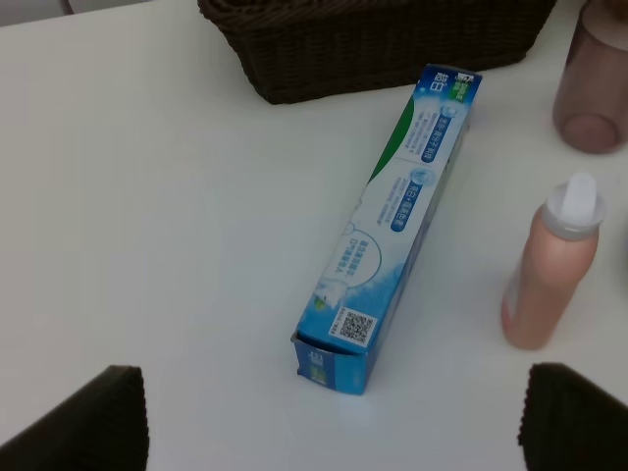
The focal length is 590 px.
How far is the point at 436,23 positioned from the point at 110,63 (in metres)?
0.29

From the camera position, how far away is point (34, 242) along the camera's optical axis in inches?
16.84

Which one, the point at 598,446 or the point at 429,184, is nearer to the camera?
the point at 598,446

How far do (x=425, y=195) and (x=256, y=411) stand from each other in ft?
0.54

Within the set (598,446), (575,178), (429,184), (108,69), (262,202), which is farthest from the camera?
(108,69)

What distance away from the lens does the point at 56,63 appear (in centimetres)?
54.1

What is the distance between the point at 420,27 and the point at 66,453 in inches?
16.85

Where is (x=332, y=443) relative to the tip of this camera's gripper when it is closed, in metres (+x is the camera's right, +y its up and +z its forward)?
(0.003, -0.085, 0.214)

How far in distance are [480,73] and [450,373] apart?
0.28 m

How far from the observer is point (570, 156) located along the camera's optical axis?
452 millimetres

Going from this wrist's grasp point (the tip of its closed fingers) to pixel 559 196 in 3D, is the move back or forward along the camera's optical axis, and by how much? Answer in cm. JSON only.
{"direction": "forward", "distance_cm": 16.6}

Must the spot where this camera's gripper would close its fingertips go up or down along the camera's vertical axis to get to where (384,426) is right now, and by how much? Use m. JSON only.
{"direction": "down", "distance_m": 0.077}

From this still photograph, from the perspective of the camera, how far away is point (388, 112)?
488mm

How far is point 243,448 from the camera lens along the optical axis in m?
0.34

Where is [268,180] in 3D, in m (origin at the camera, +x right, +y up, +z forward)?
(-0.040, 0.045, 0.452)

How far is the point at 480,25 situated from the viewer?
46.3 cm

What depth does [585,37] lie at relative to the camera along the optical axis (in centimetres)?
38.8

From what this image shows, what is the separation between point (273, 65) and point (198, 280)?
0.17 meters

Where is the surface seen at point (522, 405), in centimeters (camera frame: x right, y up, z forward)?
(11.6, -9.5, 34.5)

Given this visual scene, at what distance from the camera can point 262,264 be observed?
1.340 ft

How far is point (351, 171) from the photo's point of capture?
0.45m

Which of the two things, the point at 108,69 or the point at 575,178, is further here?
the point at 108,69

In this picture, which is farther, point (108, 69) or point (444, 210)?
point (108, 69)

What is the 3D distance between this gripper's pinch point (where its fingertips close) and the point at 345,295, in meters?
0.20

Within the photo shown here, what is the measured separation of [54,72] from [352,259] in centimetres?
36.0

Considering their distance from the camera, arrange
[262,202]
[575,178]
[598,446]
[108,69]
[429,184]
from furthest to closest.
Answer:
[108,69]
[262,202]
[429,184]
[575,178]
[598,446]

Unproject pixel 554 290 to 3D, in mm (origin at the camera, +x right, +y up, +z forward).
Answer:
(120, -26, 307)
